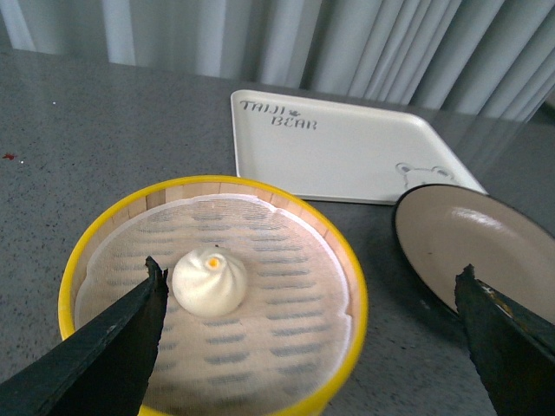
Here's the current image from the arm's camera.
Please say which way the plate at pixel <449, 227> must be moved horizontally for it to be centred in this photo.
left
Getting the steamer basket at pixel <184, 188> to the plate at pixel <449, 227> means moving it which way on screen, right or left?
right
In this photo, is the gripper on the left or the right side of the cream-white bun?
right
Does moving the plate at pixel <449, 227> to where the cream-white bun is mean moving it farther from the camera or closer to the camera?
closer
